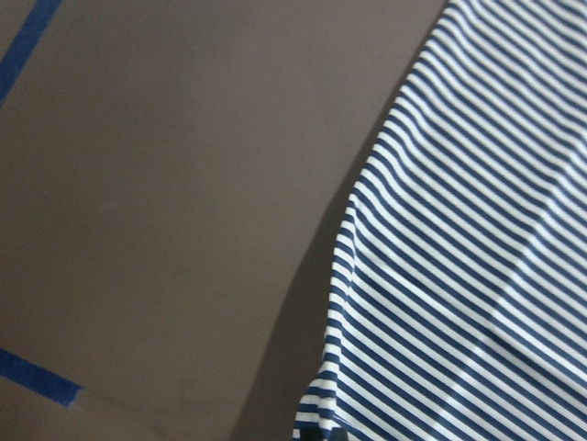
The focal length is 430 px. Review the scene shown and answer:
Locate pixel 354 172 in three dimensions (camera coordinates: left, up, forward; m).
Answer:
(-0.027, 0.023, 0.193)

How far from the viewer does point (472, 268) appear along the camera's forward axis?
7.58 inches

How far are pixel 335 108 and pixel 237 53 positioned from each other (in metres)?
0.051

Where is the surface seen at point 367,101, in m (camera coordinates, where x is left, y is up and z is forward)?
(-0.034, 0.056, 0.196)

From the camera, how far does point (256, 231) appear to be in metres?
0.188

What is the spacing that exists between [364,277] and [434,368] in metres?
0.050

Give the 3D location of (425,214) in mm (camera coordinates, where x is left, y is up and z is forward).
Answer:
(-59, 4, 193)

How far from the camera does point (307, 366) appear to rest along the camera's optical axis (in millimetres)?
184

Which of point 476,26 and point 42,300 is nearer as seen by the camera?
point 42,300

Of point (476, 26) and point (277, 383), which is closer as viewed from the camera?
point (277, 383)

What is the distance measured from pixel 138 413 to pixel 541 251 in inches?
7.57

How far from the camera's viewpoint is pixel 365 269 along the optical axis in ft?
0.614

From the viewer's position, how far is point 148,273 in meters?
0.184

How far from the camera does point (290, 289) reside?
0.612 ft

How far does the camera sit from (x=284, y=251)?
0.188m

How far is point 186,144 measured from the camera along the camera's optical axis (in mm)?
189

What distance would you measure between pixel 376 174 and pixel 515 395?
11.5 cm

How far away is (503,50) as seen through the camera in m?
0.204

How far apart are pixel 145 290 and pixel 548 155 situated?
0.638 ft

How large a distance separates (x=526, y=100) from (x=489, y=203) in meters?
0.054
